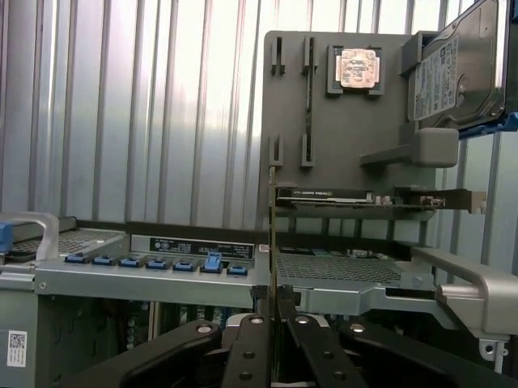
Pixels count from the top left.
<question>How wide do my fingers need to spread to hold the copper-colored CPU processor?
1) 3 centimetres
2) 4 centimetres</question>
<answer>2)</answer>
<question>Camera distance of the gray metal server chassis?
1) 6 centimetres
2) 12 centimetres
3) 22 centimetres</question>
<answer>3)</answer>
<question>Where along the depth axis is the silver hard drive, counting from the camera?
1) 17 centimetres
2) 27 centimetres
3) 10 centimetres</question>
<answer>2)</answer>
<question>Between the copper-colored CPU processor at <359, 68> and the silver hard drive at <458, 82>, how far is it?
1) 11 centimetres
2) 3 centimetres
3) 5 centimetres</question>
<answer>1)</answer>
